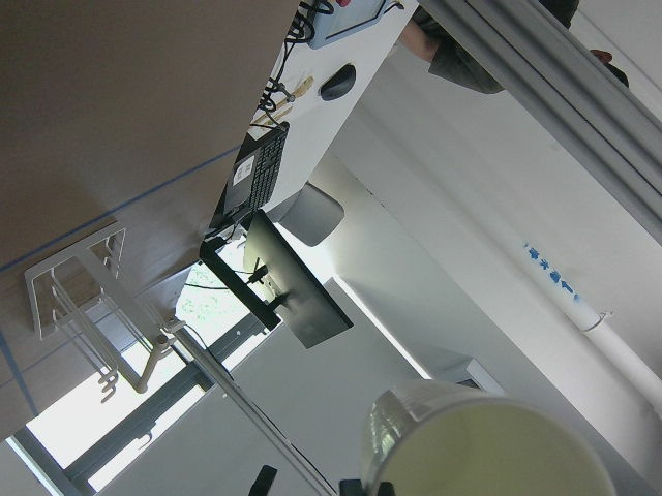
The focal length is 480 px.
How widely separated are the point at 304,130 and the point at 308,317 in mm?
497

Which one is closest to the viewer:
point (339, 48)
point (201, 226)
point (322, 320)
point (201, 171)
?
point (201, 171)

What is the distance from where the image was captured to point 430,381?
0.253 meters

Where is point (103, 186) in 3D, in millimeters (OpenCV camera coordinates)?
(-261, -74, 553)

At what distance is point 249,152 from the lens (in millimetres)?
928

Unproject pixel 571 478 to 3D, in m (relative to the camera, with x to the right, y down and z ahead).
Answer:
(0.110, 0.104, 0.219)

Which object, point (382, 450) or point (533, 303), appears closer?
point (382, 450)

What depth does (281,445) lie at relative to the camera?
1.314m

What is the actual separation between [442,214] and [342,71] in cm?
147.1

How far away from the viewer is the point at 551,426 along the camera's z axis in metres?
0.213

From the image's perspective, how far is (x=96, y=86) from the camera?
413mm

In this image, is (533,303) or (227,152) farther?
(533,303)

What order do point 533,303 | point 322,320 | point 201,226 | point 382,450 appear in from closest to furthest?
point 382,450 → point 201,226 → point 322,320 → point 533,303

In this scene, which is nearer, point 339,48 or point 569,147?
point 569,147

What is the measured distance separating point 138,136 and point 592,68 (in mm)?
441

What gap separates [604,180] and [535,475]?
29.0cm

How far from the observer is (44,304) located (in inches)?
26.93

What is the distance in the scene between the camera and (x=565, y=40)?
0.386 m

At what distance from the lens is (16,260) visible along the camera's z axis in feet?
1.766

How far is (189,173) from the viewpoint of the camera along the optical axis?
696 mm

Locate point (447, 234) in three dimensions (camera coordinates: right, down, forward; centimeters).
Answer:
(58.7, -8.5, 243.6)

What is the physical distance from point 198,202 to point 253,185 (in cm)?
45.9

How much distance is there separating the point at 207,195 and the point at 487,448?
679mm
